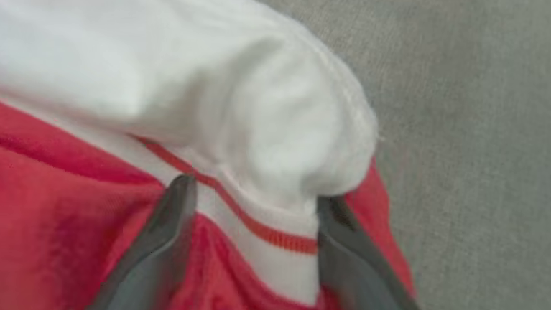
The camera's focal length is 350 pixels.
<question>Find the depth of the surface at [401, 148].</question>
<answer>160mm</answer>
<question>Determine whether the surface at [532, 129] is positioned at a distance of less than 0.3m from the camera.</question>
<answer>Yep</answer>
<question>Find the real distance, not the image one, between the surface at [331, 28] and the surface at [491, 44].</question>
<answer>93mm</answer>
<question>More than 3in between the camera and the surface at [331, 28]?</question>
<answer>Yep</answer>
